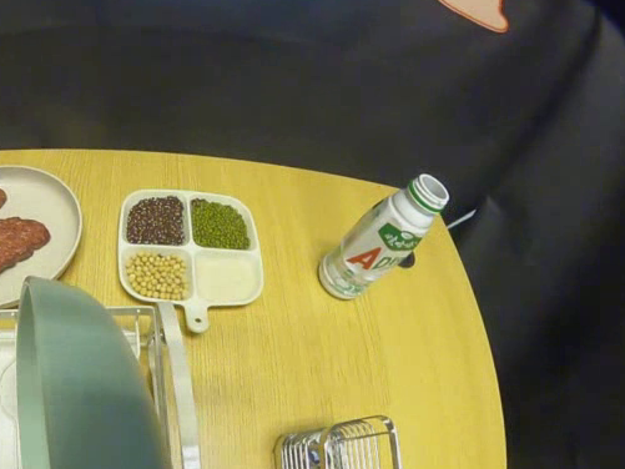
How far does the wooden table at <317, 364> lie from the point of view of this shot? Give it in inches. A rough figure will do. Answer: I'd estimate 16 inches.
Give the depth of the small white bottle at <381, 237> relative to the camera. Give it in inches. A rough figure will do. Answer: The small white bottle at <381, 237> sits about 16 inches away.
Depth comparison between pixel <104, 216> and pixel <417, 160>: which is farther? Answer: Looks like pixel <417, 160>.
If I drew a straight line from the wooden table at <317, 364> to pixel <397, 161>, how long would it be? Give it in inches. A rough figure will do. Answer: Approximately 20 inches.
what is distance between the small white bottle at <381, 237> and pixel <271, 278>
Give it in inches. A rough figure will do. Answer: Somewhere around 6 inches.
So how much further back is pixel <364, 150> than pixel <427, 344>, then? Give it in inches. A rough figure will do. Answer: Pixel <364, 150> is farther by 8 inches.
